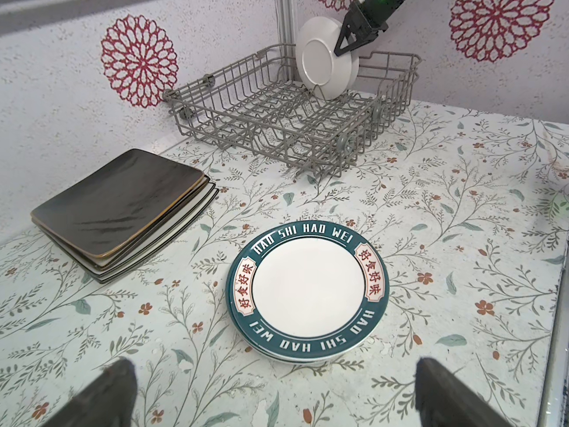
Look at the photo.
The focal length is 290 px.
From the end effector fingertips to the round printed plate near column 308, row 278 it is 11 inches.
